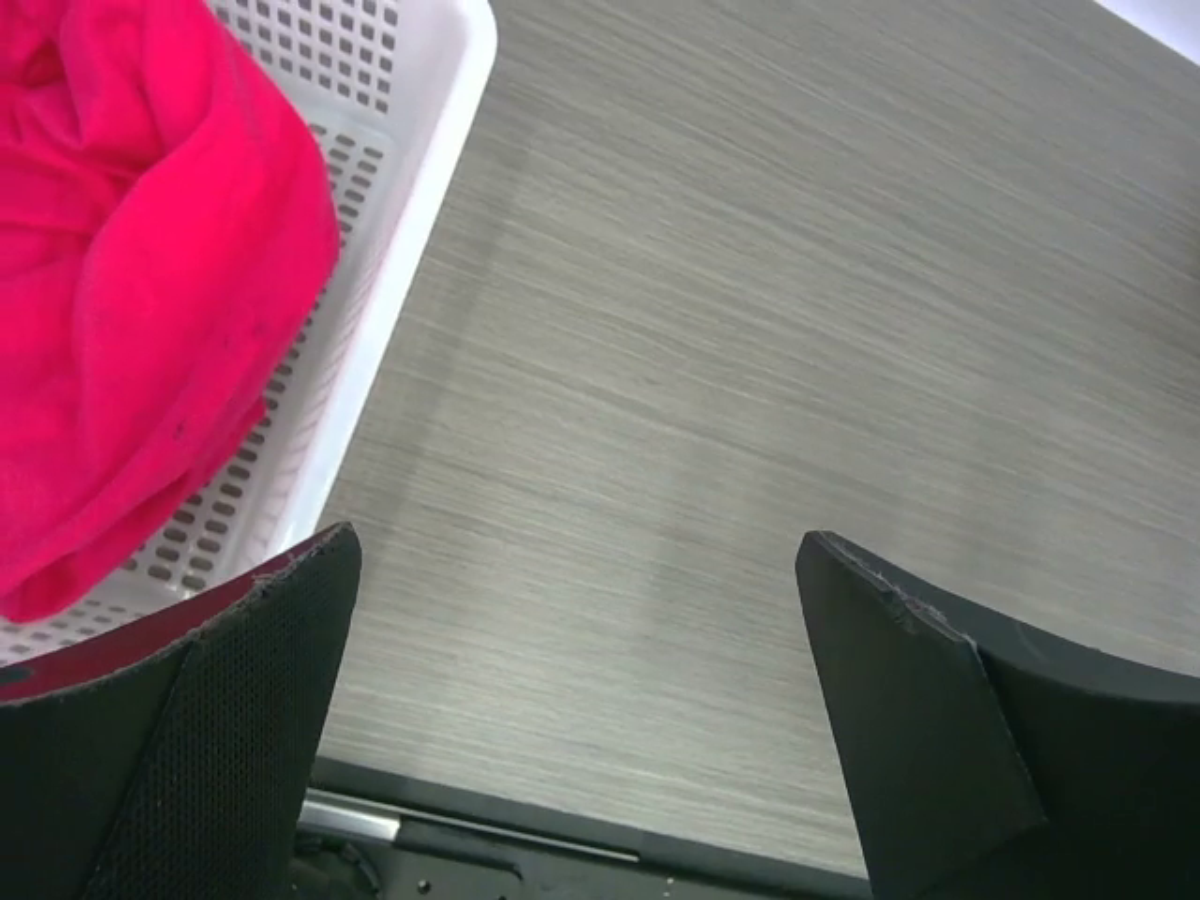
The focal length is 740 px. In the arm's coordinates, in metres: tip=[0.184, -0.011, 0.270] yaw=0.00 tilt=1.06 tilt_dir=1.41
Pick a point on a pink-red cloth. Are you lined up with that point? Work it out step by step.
Pink-red cloth: at (194, 276)
Where the gripper would land if it went straight down: (454, 564)
Gap right in the picture: about -0.117 m
Gap up in the picture: about 0.113 m
Picture right, in the arm's axes = (cos(yaw), sin(yaw)) = (cos(0.00), sin(0.00)) = (1.000, 0.000)
Picture up, in the arm's axes = (-sin(yaw), cos(yaw)) = (0.000, 1.000)
Move = gap right * picture right + gap up * picture up = -0.117 * (1.000, 0.000) + 0.113 * (0.000, 1.000) = (-0.117, 0.113) m
Goal = tip + move = (0.184, -0.011) + (-0.117, 0.113) = (0.067, 0.102) m
Length of the move = sqrt((-0.117)^2 + 0.113^2) = 0.163 m
Lined up (within 0.02 m)? 0.163 >= 0.02, so no
